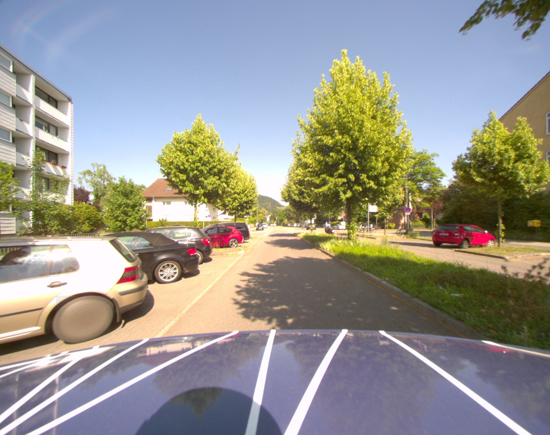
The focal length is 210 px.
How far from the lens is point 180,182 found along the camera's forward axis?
9.80 m

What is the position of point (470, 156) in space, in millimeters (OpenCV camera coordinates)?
(10770, -3353, 11906)

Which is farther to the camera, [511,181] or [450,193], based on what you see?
[450,193]

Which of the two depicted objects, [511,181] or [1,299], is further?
[511,181]

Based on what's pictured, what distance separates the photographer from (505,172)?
9993 millimetres

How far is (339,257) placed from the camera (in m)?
8.30

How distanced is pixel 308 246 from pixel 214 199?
667cm

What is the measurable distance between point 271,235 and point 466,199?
2042cm

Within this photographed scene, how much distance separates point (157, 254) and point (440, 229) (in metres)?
15.7

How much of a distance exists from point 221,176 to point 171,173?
7.44 ft

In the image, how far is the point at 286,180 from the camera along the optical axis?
850 inches

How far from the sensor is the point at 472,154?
439 inches

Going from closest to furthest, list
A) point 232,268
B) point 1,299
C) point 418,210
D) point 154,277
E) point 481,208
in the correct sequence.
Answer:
point 1,299, point 154,277, point 232,268, point 481,208, point 418,210

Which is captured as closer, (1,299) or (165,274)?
(1,299)

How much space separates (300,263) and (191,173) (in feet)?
22.7

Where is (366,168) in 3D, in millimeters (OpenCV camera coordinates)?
(4007, -2121, 9400)

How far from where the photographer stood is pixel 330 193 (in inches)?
390

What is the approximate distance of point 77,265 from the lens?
2.88 m

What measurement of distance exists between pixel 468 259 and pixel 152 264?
12.0 meters

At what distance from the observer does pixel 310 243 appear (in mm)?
14713

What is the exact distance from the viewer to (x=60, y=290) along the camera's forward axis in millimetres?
2697

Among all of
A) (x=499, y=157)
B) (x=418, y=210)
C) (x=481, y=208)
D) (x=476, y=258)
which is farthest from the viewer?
(x=418, y=210)

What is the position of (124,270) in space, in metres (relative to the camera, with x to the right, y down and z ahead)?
(-2.34, 0.82, 3.23)
